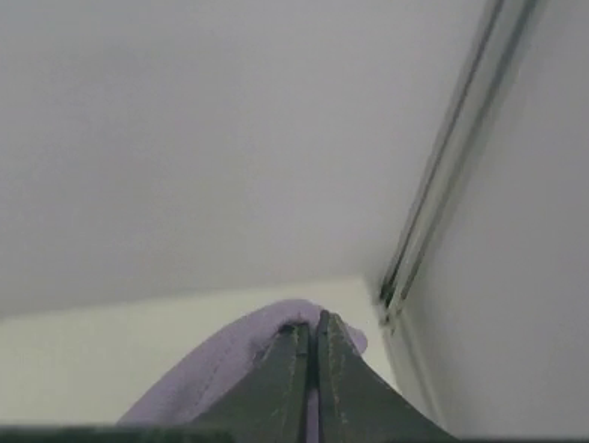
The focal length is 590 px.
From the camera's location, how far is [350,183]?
0.571 m

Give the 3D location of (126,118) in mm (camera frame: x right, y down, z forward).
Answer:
(-128, -78, 455)

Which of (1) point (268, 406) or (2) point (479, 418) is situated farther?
(2) point (479, 418)

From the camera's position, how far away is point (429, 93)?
50.4cm

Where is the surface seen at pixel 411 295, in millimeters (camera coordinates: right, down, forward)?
(142, 89, 686)

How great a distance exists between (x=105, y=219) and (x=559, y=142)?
0.387 metres

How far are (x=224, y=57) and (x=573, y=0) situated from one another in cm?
24.4

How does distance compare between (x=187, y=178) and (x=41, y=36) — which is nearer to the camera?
(x=41, y=36)

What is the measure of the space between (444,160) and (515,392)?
224 mm

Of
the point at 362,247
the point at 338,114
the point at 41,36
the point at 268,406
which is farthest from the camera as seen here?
the point at 362,247

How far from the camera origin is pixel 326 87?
18.61 inches

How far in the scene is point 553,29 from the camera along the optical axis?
0.405 meters

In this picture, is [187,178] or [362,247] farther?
[362,247]

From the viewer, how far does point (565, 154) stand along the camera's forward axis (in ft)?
1.321

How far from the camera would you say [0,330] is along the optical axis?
2.116ft

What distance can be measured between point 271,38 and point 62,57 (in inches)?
5.68

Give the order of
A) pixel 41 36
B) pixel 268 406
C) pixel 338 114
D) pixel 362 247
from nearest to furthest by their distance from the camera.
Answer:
pixel 268 406 → pixel 41 36 → pixel 338 114 → pixel 362 247

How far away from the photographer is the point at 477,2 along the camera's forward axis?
44.3 cm

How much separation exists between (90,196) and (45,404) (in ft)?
0.777

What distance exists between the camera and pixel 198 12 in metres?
0.401

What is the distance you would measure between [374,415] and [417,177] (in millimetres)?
527

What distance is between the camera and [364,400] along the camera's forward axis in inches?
3.42

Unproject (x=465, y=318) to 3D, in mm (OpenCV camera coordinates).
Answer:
(171, 96, 565)
